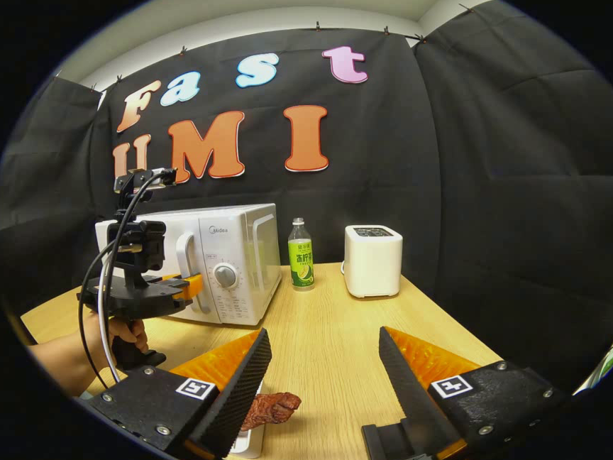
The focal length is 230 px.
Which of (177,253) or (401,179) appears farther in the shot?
(401,179)

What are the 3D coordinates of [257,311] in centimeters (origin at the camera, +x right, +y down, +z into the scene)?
(-9.2, 17.2, 38.7)

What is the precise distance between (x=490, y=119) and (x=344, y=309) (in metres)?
0.812

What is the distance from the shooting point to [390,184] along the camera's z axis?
29.62 inches

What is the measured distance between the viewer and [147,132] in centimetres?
72.2

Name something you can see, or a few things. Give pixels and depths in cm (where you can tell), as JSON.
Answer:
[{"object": "white dish", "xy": [247, 442]}, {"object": "green-labelled bottle", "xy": [301, 258], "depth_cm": 55.9}, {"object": "white toaster", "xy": [372, 260], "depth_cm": 45.7}, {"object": "microwave", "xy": [229, 254], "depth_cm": 35.1}]

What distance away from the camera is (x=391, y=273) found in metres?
0.457

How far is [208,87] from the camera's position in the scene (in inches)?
27.27

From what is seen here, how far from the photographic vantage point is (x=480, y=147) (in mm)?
541

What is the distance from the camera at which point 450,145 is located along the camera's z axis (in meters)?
0.659

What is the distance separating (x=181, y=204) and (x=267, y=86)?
620mm

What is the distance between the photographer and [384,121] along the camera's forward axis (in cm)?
70.7

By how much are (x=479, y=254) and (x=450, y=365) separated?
29.27 inches

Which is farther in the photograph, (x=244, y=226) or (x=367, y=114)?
(x=367, y=114)

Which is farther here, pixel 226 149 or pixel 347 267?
pixel 226 149

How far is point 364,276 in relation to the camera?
1.531 ft

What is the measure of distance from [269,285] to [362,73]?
91.9 centimetres

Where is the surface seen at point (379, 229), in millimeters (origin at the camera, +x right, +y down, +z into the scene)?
(185, -1, 551)
